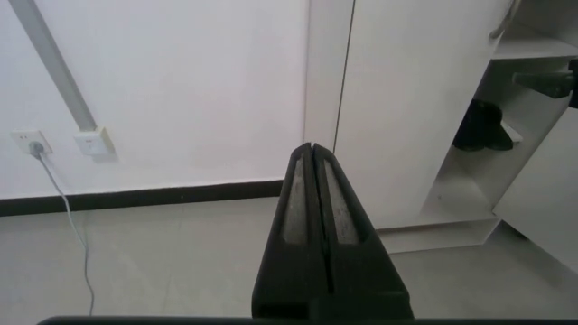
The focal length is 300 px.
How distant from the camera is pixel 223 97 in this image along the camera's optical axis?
0.74 metres

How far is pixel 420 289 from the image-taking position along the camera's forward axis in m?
0.78

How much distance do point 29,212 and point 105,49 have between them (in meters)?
0.58

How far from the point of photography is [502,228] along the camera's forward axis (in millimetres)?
906

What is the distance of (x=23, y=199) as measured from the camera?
835 millimetres

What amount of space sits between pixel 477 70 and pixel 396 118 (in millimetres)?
147

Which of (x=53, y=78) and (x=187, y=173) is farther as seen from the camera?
(x=187, y=173)

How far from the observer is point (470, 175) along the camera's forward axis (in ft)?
2.82

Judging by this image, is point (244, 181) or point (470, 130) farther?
point (244, 181)

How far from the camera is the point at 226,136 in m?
0.81

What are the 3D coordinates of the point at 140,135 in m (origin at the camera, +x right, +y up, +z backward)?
(-0.384, 0.078, -0.771)

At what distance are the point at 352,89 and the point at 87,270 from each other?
31.88 inches

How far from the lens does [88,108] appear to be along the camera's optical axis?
2.324 feet

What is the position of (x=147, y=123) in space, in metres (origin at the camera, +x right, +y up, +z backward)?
(-0.357, 0.109, -0.752)

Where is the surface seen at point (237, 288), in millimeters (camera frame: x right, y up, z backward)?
(-129, -317, -757)

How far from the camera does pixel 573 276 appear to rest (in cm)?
82.0

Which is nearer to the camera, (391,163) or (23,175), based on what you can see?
(391,163)

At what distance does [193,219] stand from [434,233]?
727 millimetres

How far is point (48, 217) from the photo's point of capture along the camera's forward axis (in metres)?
0.87

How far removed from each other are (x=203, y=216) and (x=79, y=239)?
34.9 cm

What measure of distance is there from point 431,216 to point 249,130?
0.54 metres
